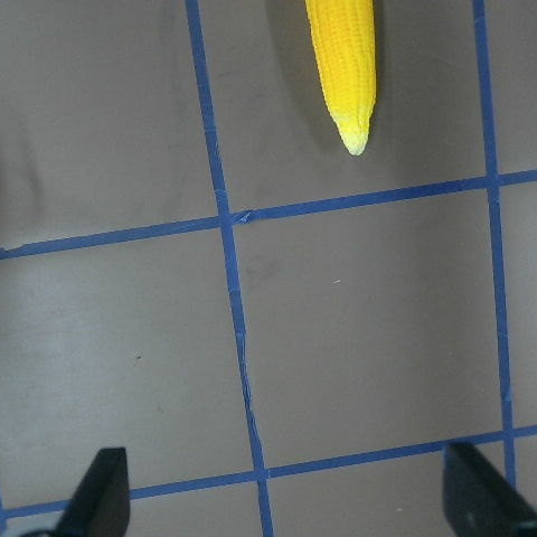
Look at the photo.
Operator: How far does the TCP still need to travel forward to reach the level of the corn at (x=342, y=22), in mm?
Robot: about 255 mm
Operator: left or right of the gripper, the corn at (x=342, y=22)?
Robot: right
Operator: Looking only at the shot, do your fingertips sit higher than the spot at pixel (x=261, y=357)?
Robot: no
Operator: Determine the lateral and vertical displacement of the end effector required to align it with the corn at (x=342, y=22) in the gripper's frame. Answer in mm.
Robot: right by 60 mm; up by 219 mm
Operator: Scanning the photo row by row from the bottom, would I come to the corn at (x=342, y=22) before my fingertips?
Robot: no
